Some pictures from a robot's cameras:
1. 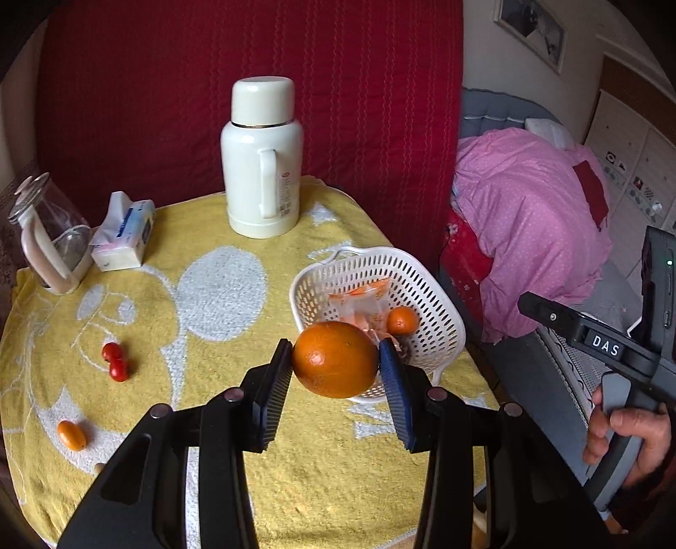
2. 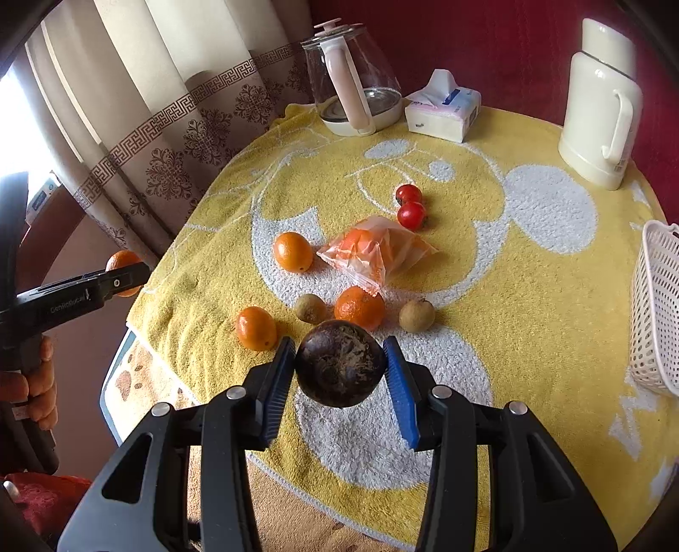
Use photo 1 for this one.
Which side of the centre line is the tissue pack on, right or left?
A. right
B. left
B
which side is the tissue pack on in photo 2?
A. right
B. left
A
